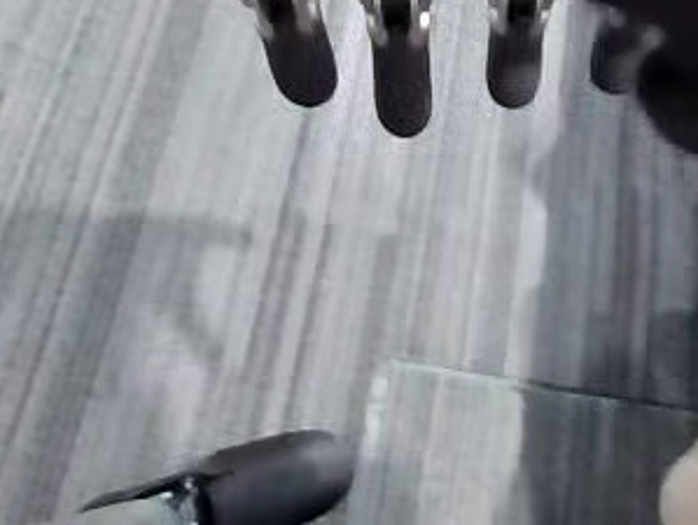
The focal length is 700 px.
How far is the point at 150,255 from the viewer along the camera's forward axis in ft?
1.957

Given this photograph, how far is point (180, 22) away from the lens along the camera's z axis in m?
0.651

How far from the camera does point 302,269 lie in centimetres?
61.0

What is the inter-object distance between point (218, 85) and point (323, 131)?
0.321ft

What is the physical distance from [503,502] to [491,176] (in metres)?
0.291

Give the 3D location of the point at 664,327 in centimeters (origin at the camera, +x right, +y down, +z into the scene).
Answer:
(30.4, 6.5, 64.5)

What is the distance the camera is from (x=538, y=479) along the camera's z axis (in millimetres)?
594

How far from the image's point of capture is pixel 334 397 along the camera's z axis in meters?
0.589

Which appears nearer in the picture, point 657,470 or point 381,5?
point 381,5

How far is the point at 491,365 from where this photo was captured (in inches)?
24.11

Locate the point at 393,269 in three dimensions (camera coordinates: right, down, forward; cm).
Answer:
(4.1, 0.6, 62.1)

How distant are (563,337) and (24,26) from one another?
1.741 ft

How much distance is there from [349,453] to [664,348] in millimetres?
311

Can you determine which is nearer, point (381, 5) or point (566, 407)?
point (381, 5)

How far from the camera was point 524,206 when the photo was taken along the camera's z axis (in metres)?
0.657

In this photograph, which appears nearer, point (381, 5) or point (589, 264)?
point (381, 5)

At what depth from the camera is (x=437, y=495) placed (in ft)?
1.905

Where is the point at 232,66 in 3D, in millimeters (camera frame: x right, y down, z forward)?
(-101, -176, 648)

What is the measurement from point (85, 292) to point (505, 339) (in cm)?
34.0

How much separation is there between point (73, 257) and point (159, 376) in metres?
0.113

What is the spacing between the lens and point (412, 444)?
23.13 inches
